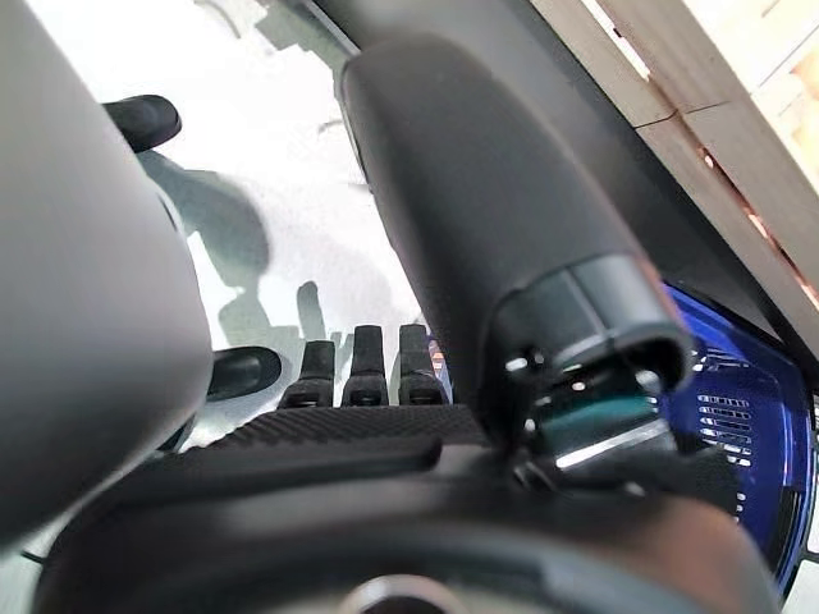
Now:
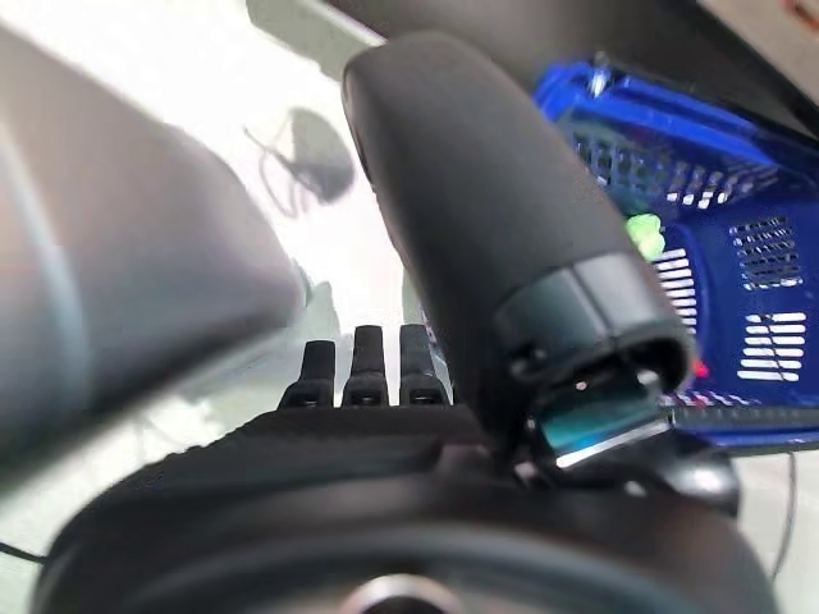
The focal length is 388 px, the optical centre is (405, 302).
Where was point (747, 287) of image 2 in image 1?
hidden
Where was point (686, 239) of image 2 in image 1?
hidden
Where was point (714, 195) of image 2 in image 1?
hidden
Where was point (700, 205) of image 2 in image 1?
hidden
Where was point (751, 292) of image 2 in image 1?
hidden
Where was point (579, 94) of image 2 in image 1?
hidden
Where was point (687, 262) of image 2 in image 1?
hidden
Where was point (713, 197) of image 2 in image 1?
hidden
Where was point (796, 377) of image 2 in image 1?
hidden
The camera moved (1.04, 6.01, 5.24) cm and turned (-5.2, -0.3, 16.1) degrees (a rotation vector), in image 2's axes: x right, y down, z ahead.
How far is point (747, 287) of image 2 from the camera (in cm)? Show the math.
Same point in image 1: hidden, so can't triangulate
Depth: about 38.8 cm
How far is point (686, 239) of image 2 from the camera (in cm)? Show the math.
Same point in image 1: hidden, so can't triangulate
Depth: about 43.1 cm
